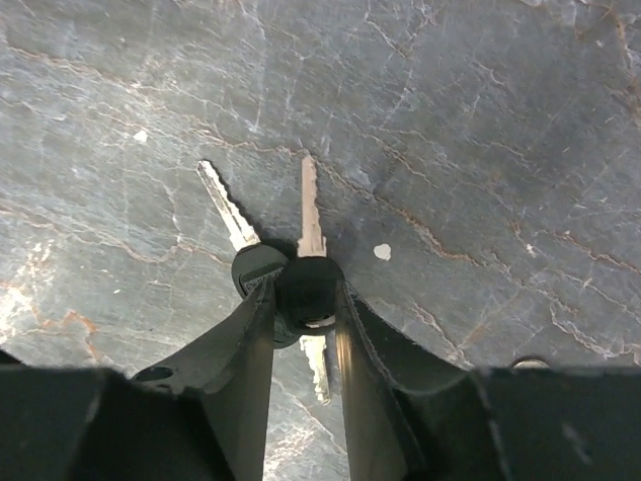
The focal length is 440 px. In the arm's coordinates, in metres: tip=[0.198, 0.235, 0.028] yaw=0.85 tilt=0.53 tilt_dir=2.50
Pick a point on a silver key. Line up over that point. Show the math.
Silver key: pixel (243, 235)
Spot straight below the gripper: (306, 281)
Error right in the picture ≈ -0.025 m
Error up in the picture ≈ 0.012 m
Picture right, in the arm's axes = (cos(yaw), sin(yaw)) = (cos(0.85), sin(0.85)) = (0.660, 0.751)
Picture up, in the arm's axes = (-sin(yaw), cos(yaw)) = (-0.751, 0.660)
Move = error right * picture right + error up * picture up = -0.025 * (0.660, 0.751) + 0.012 * (-0.751, 0.660) = (-0.026, -0.011) m
New position = tip + move = (0.198, 0.235) + (-0.026, -0.011) = (0.172, 0.224) m
Distance to move = sqrt((-0.026)^2 + (-0.011)^2) = 0.028 m
Lined up before moving (within 0.02 m)? 0.028 >= 0.02, so no
